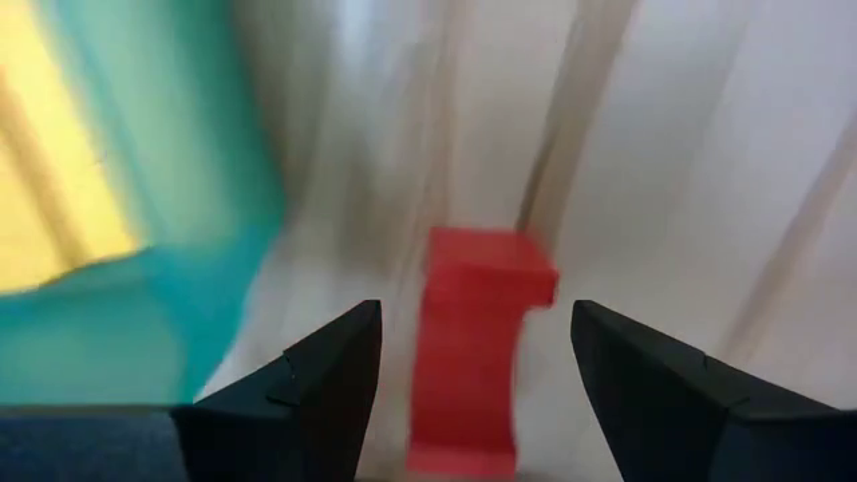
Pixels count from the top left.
### Can you tell me the distance from the gripper's fingers to the red block at column 472, row 351?
0.007 metres.

